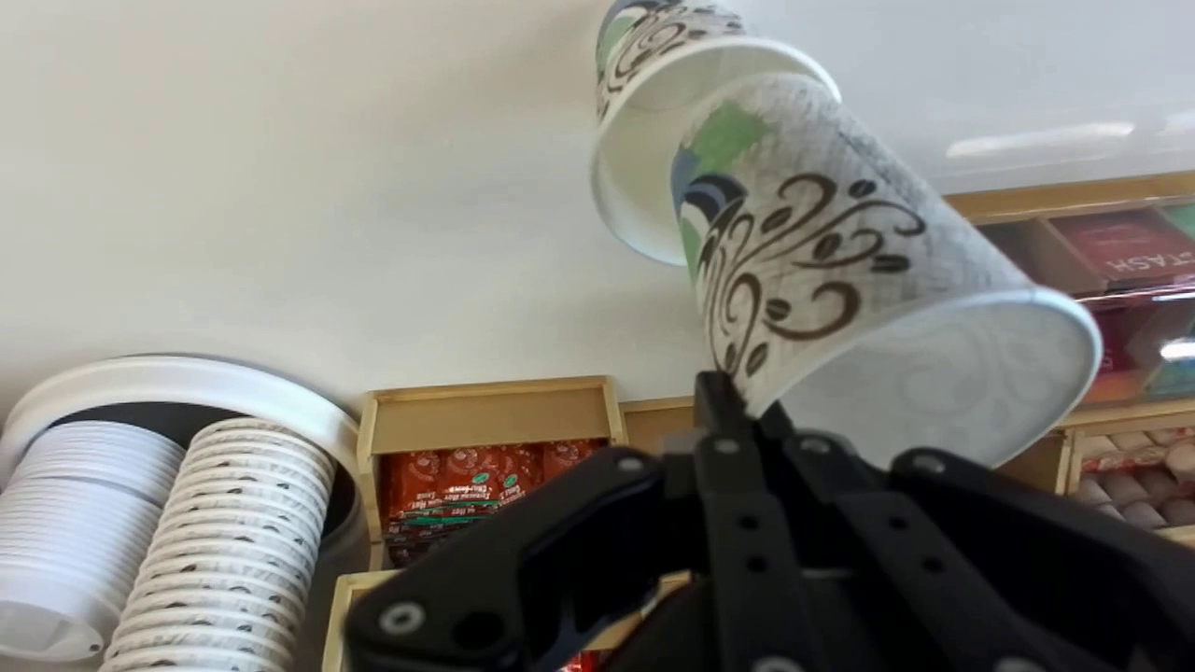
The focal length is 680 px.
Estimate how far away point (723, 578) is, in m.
0.084
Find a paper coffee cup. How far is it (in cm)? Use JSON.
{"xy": [881, 328], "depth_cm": 12.8}
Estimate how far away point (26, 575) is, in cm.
34.9
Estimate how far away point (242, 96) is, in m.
0.309
